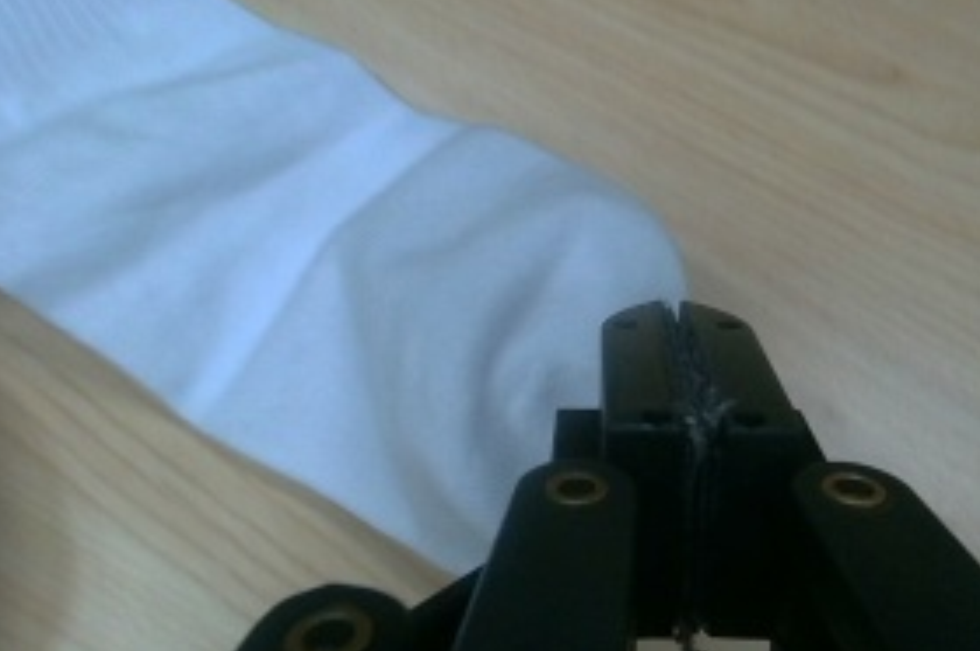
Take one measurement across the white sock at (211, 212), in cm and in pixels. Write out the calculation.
True size ~ 8.3 cm
Endpoints: (127, 367), (307, 38)
Size in the image = sqrt((307 - 127)**2 + (367 - 38)**2) = 375 px
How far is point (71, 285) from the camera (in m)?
0.15
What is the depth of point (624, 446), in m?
0.08
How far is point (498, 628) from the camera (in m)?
0.06
